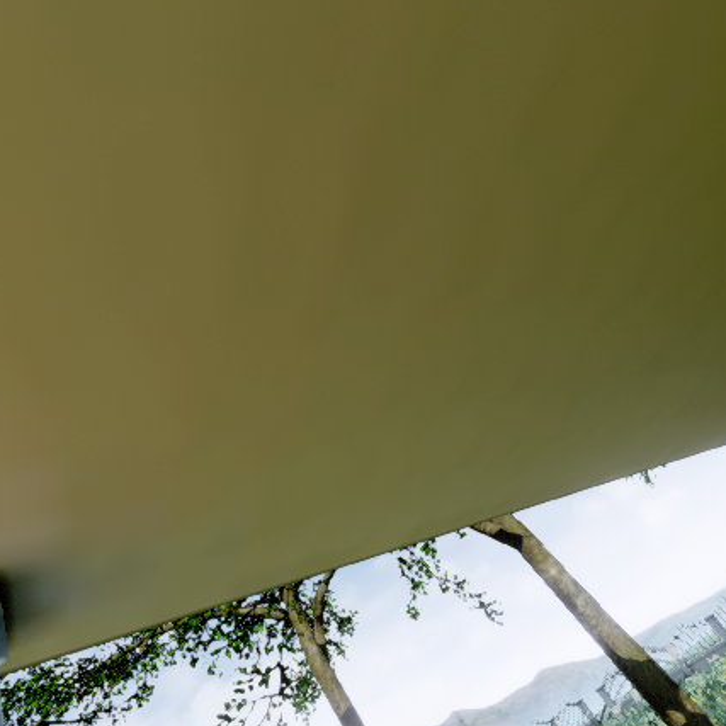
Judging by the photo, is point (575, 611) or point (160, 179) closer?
point (160, 179)

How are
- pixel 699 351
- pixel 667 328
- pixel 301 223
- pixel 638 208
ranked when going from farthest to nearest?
pixel 699 351 > pixel 667 328 > pixel 638 208 > pixel 301 223

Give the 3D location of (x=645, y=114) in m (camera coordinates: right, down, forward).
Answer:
(0.37, -0.33, 0.81)

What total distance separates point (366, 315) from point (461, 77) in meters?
0.30

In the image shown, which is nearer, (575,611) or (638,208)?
(638,208)

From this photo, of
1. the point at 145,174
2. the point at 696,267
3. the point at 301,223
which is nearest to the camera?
the point at 145,174

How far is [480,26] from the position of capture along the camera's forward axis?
23.1 inches

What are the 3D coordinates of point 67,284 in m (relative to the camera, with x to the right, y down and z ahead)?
(-0.29, -0.07, 0.51)

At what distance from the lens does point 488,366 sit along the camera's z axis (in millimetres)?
1039

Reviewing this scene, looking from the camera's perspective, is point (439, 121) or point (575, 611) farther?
point (575, 611)

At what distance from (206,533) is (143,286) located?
1.72ft

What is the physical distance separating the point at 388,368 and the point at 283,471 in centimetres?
25

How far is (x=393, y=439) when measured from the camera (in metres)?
1.04

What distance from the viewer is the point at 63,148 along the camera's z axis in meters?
0.45

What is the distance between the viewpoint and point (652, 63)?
75 centimetres

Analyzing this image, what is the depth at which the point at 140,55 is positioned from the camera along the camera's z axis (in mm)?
438

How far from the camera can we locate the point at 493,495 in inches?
60.4

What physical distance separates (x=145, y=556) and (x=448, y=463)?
676mm

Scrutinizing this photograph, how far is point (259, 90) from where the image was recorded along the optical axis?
50 centimetres

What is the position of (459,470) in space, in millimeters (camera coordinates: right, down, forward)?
(225, 259, 1294)

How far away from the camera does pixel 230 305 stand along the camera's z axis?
0.63 metres

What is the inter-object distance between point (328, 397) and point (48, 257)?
1.49 ft

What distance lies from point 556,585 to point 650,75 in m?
14.5
